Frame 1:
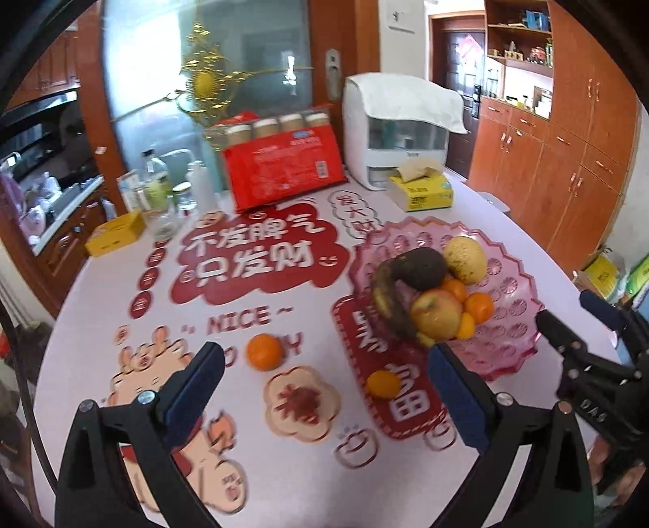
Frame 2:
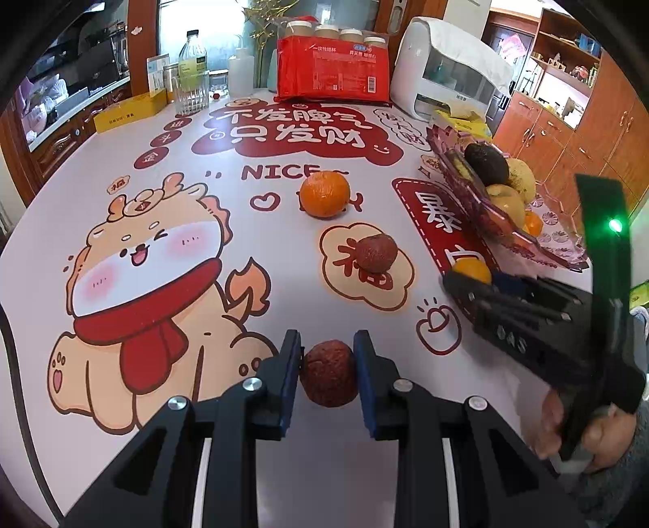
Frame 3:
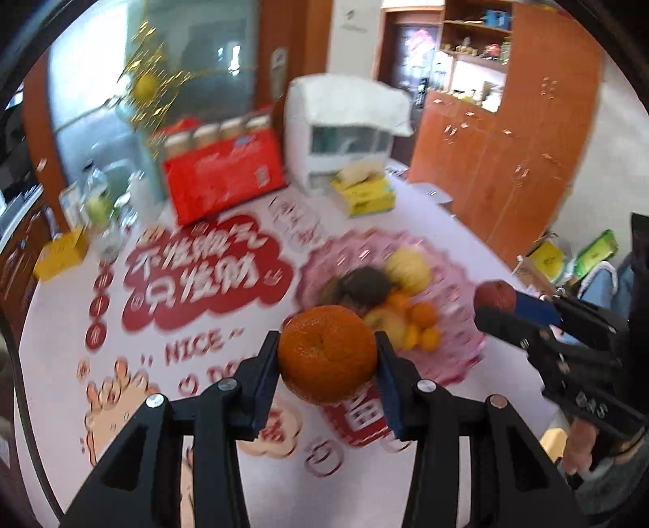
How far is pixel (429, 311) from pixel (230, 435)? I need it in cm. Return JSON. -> {"answer_cm": 32.8}
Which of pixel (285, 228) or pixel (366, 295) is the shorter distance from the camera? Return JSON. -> {"answer": "pixel (366, 295)"}
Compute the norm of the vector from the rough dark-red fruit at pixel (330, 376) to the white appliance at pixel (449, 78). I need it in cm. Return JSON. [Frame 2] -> {"answer_cm": 66.9}
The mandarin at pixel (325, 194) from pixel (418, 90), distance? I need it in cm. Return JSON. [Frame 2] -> {"answer_cm": 48.0}
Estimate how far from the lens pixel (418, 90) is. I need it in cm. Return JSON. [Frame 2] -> {"answer_cm": 43.0}
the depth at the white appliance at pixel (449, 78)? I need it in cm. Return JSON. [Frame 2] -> {"answer_cm": 39.9}
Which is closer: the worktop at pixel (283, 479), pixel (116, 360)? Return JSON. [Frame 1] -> {"answer": "worktop at pixel (283, 479)"}
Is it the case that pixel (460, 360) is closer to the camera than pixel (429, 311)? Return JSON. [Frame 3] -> {"answer": true}
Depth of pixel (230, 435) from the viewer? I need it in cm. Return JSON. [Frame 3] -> {"answer_cm": 6.2}
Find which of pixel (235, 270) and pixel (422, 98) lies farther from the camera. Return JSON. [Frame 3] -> {"answer": "pixel (422, 98)"}
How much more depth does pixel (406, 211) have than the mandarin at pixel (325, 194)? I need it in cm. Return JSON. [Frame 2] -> {"answer_cm": 5.2}
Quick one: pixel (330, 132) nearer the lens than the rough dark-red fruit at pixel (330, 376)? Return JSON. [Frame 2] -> {"answer": false}
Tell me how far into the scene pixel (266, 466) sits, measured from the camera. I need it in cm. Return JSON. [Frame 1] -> {"answer_cm": 19.7}
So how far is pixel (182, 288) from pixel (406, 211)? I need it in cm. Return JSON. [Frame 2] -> {"answer_cm": 22.8}
